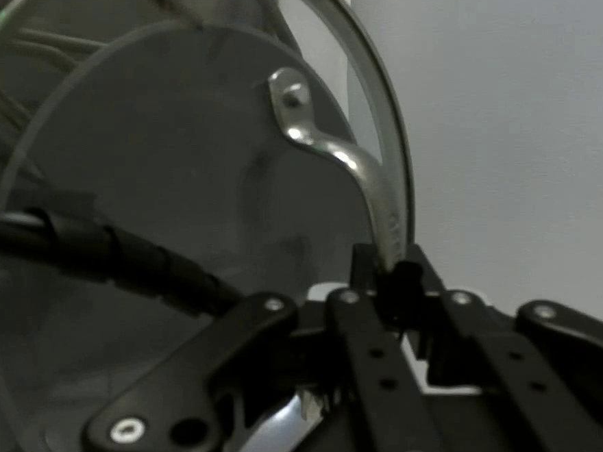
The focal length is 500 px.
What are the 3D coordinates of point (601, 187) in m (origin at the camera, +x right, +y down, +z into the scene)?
(0.199, -0.026, 0.337)

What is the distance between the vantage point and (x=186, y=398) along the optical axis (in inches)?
3.57

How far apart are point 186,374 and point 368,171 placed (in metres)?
0.09

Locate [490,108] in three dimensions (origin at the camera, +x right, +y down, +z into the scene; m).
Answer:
(0.138, -0.086, 0.371)

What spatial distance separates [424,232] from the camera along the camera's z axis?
41.9cm

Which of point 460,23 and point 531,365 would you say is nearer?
point 531,365

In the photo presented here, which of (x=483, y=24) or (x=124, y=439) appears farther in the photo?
(x=483, y=24)

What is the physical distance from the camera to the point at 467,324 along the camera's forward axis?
0.397 ft

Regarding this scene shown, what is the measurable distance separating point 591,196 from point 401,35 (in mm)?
182

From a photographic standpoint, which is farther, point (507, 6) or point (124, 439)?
point (507, 6)

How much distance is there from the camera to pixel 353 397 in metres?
0.09

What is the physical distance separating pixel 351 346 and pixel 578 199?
12.07 inches

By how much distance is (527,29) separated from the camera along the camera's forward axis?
1.135 ft

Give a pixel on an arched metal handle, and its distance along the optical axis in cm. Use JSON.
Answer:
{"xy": [355, 165], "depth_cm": 15.5}

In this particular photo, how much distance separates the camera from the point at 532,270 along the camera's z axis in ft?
1.22

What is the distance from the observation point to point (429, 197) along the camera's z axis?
1.347 feet

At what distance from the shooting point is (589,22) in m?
0.32

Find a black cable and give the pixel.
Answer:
(125, 261)

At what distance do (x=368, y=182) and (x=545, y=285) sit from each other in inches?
10.70
